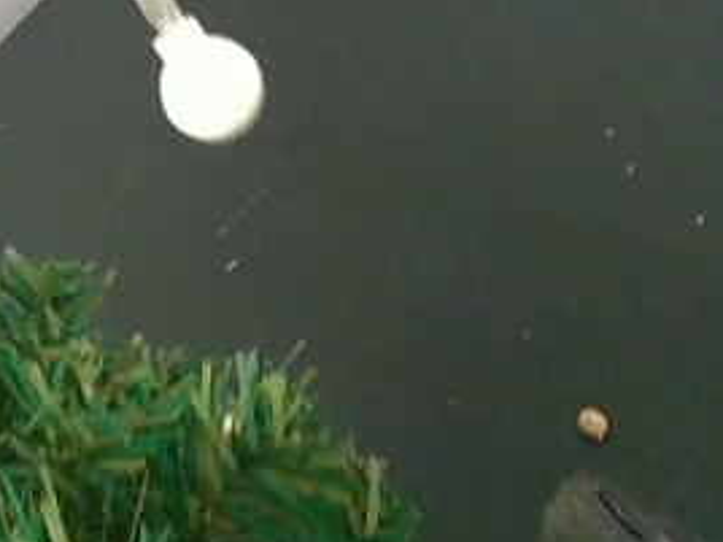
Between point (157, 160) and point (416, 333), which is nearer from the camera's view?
point (416, 333)

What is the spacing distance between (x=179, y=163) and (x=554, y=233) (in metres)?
0.193

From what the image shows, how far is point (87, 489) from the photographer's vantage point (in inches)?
6.11

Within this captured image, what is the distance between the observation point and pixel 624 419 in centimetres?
37.7

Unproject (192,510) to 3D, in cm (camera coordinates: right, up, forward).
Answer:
(-2.7, -3.7, 16.7)

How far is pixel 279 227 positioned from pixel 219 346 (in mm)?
62

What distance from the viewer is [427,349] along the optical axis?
1.365 ft

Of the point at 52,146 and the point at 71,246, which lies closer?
the point at 71,246

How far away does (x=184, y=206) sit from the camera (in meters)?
0.502

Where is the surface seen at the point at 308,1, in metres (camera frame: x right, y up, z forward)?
(-0.028, 0.144, 0.556)

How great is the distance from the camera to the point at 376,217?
1.511 ft

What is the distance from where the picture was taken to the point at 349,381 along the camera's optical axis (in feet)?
1.376

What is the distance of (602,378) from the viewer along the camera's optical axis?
38.7 cm

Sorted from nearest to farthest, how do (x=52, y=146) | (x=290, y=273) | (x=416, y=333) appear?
(x=416, y=333)
(x=290, y=273)
(x=52, y=146)

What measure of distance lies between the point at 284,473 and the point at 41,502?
49 millimetres

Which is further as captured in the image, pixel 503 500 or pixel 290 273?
pixel 290 273

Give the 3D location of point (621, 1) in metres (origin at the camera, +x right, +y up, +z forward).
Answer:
(0.113, 0.120, 0.481)

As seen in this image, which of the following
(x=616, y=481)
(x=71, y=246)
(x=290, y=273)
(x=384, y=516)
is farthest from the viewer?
(x=71, y=246)

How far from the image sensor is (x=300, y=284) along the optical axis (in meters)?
0.453

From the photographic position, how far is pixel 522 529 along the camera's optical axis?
14.46 inches

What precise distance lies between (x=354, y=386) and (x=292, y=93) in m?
0.170

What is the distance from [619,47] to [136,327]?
242 millimetres

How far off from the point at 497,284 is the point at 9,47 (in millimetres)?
376
